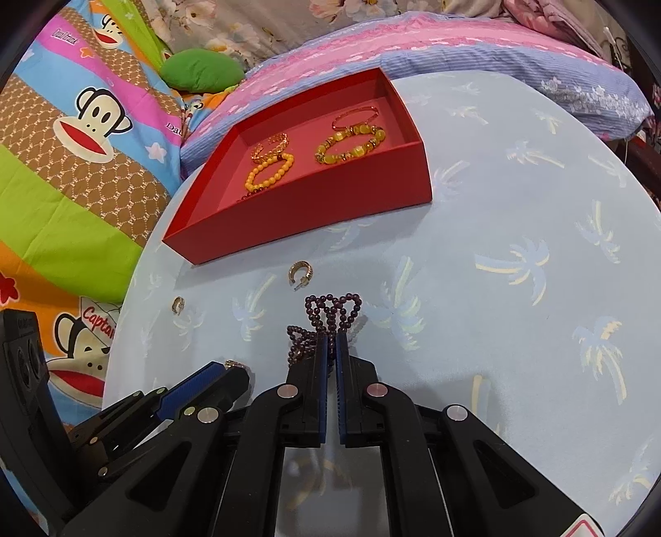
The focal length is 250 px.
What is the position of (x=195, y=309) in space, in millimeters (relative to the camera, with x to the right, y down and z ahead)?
(-127, 29, 214)

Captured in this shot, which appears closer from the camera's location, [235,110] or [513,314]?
[513,314]

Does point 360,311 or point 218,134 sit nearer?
point 360,311

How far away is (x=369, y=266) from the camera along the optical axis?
16.2 centimetres

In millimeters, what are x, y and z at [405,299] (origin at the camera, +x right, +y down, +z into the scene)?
(42, 12, 142)

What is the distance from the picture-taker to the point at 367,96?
0.289 meters

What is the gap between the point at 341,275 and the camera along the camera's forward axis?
0.167m

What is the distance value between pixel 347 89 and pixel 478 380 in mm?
361

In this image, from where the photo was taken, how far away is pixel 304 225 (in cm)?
19.3

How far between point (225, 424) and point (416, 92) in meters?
0.387

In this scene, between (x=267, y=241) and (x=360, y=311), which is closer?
(x=360, y=311)

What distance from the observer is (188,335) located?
7.92 inches

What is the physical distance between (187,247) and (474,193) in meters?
0.250

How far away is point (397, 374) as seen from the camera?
12.3 centimetres

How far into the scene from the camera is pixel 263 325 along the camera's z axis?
173mm

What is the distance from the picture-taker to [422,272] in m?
0.145

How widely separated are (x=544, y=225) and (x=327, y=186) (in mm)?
148

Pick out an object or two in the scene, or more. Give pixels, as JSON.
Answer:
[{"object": "dark purple bead bracelet", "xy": [331, 316]}]
